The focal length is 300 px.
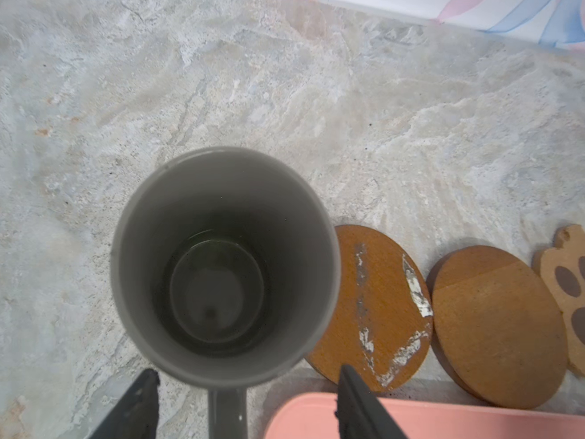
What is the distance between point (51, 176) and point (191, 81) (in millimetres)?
138

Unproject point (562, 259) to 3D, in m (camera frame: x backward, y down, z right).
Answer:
(-0.297, 0.031, 0.223)

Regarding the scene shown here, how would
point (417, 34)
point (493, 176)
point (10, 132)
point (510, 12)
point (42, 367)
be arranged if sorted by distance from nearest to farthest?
point (42, 367) < point (10, 132) < point (493, 176) < point (417, 34) < point (510, 12)

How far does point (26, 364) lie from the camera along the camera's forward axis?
0.167 meters

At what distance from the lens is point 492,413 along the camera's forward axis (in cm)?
23.2

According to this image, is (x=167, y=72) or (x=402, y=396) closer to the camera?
(x=402, y=396)

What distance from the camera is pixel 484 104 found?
34.3cm

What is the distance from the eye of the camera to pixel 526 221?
1.014 ft

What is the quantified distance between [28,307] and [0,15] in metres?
0.247

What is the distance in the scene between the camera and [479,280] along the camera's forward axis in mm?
263

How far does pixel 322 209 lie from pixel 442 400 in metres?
0.193

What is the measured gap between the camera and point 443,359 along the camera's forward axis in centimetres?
23.9

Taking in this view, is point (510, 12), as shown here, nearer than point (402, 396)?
No

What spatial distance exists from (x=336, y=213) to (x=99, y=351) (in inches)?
7.84

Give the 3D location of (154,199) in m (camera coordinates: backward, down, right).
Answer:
(-0.106, -0.007, -0.053)

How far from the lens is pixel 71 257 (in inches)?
7.51

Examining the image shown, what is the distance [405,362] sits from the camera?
225 mm

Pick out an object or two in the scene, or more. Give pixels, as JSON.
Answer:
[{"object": "grey mug", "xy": [225, 257]}]
